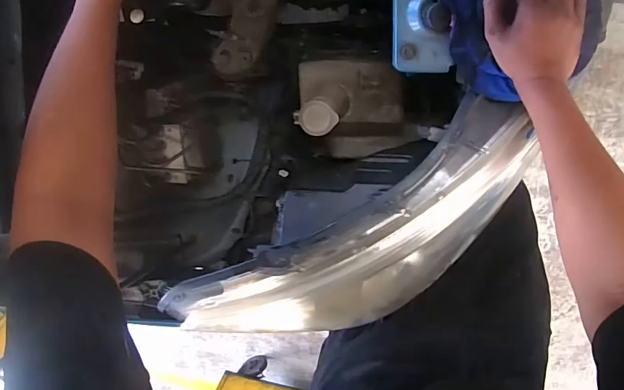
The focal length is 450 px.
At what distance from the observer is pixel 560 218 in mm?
329

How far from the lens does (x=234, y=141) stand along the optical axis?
702 millimetres

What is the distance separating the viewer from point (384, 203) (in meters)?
0.481

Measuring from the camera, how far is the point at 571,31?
0.371m

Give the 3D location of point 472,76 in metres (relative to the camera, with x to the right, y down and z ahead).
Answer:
(0.172, -0.127, 0.452)

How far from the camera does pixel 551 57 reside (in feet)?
1.253

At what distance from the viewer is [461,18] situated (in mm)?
413

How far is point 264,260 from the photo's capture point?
0.496m

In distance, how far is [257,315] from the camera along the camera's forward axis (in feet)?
1.781

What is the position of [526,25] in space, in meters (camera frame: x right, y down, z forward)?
(0.202, -0.159, 0.370)

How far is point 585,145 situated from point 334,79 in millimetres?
379

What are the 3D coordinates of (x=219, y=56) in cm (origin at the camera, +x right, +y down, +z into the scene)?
(-13.4, -19.5, 61.5)

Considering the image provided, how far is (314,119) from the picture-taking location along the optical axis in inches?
20.74

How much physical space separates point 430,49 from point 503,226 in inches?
14.14
